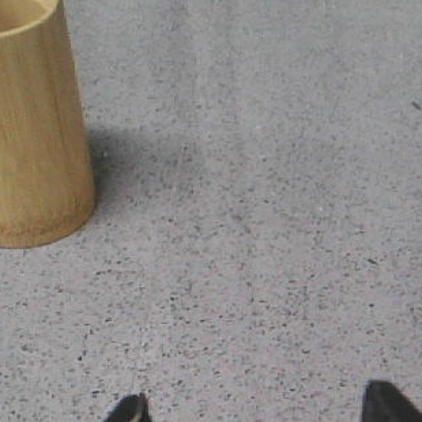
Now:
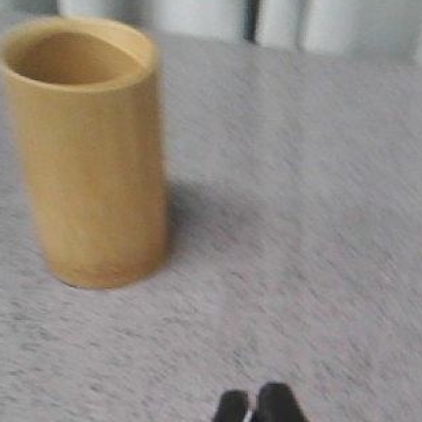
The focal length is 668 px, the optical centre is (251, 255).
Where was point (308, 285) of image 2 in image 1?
[242, 224]
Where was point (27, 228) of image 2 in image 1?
out of view
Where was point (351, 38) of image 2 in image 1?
out of view
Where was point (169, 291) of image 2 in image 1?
[99, 243]
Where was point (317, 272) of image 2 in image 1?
[251, 211]
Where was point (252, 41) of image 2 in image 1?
out of view
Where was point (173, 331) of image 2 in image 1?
[105, 282]
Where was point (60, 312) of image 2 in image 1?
out of view
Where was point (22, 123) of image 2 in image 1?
out of view
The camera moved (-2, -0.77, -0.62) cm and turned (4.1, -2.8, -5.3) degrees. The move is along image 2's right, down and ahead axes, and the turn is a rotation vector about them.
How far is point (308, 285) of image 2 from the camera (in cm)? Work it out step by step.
Same point in image 1: (242, 224)
Lens distortion: small
Corrected for the turn = (242, 224) rotated by (-4.1, 2.8, 5.3) degrees = (275, 273)
Parallax in x = 275 − 308 = -33 px
Pixels from centre = 275 − 251 = 24 px
Depth = (focal length × move right − pixels from centre × move ahead) ÷ parallax = (668 × (-2) − 24 × (-0.62)) ÷ (-33) = (-1336 − (-14.88)) ÷ (-33) = -1321.12 ÷ (-33) = 40.0 cm
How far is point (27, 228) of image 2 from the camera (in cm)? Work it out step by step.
Same point in image 1: out of view, so can't triangulate
Depth by eye ≈ 43.0 cm
